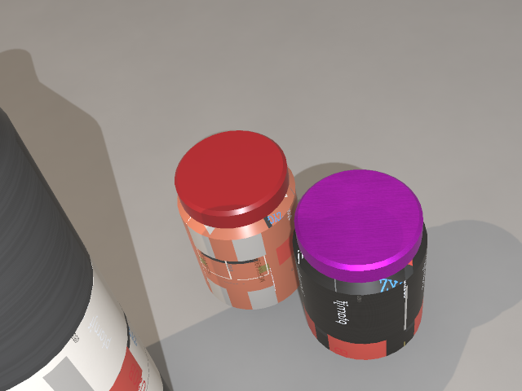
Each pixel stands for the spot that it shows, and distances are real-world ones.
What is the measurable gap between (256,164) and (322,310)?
0.089 metres

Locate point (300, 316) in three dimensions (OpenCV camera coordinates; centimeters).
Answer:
(2.5, 7.7, 43.1)

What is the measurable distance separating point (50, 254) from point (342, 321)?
181 mm

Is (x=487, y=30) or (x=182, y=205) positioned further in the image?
(x=487, y=30)

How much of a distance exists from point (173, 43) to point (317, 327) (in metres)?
0.343

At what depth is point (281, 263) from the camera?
1.333 feet

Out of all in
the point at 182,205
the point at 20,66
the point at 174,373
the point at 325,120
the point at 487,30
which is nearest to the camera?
the point at 182,205

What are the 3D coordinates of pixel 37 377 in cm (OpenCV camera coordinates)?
(-8.5, 6.9, 25.8)

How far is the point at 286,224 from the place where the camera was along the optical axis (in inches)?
15.27

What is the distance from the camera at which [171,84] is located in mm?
596

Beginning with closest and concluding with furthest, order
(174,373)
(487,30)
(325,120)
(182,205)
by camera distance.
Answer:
1. (182,205)
2. (174,373)
3. (325,120)
4. (487,30)

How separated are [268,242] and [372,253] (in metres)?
0.071

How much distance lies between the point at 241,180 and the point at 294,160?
0.149 meters

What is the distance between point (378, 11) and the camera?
0.619 meters

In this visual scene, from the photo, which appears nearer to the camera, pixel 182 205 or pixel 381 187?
pixel 381 187

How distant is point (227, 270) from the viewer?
1.315ft

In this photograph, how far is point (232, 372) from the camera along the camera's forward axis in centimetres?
41.4

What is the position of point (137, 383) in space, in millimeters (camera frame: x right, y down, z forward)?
(-59, 90, 326)

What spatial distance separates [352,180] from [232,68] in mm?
265

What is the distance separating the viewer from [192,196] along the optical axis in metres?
0.372

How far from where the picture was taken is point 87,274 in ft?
0.901

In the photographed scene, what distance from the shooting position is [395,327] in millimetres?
378

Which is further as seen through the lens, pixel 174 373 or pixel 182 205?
pixel 174 373
